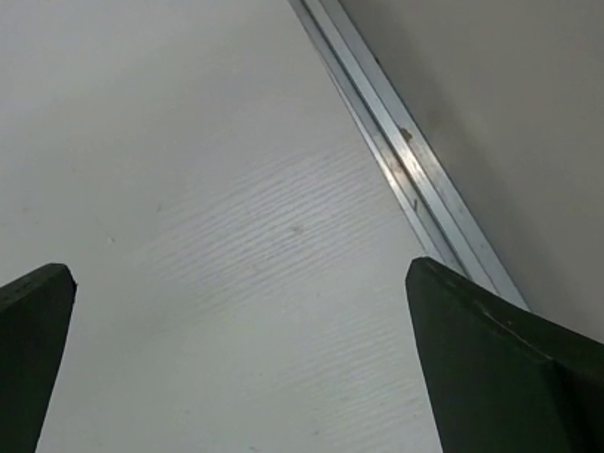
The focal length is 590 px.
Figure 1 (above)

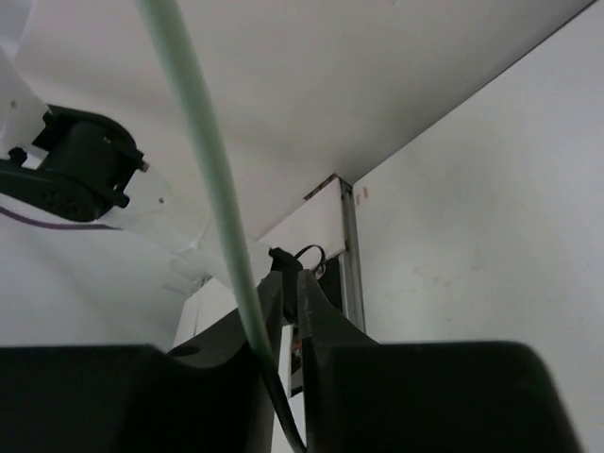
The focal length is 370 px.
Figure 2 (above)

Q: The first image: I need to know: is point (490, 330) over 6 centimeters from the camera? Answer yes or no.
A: Yes.
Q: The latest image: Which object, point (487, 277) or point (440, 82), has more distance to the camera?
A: Point (440, 82).
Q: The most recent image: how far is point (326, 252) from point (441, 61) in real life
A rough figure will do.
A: Roughly 37 centimeters.
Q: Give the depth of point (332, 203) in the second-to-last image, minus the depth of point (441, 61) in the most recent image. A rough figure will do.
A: -22 centimeters.
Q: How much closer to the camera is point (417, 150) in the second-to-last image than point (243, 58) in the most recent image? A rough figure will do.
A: 21 centimeters.
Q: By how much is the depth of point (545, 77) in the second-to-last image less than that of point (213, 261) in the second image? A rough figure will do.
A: 15 centimeters.
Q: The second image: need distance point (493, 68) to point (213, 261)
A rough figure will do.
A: Roughly 55 centimeters.
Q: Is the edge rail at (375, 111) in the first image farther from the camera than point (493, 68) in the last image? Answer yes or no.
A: No.
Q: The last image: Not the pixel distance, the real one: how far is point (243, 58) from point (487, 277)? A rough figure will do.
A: Roughly 48 centimeters.
